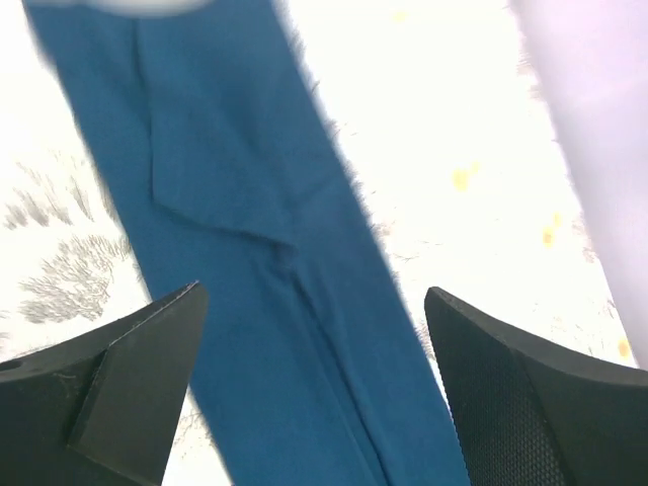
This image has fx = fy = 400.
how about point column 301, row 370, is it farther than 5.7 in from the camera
Yes.
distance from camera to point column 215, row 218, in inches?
12.0 in.
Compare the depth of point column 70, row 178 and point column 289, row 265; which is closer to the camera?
Point column 70, row 178.
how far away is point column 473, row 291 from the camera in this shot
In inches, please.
18.2 in.
